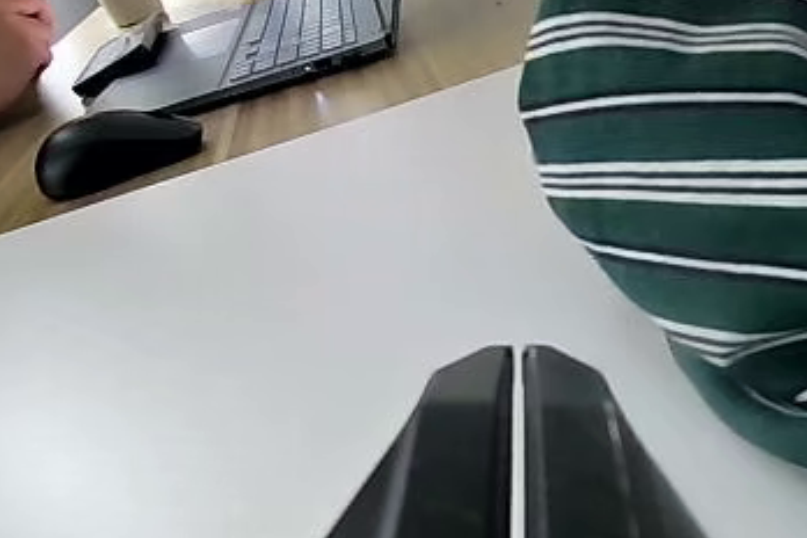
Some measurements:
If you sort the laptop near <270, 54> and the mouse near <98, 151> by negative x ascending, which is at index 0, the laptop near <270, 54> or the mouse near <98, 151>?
the laptop

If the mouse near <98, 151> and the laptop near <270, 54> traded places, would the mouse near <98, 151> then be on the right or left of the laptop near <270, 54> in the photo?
right

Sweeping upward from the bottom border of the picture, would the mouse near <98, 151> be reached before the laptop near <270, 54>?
yes

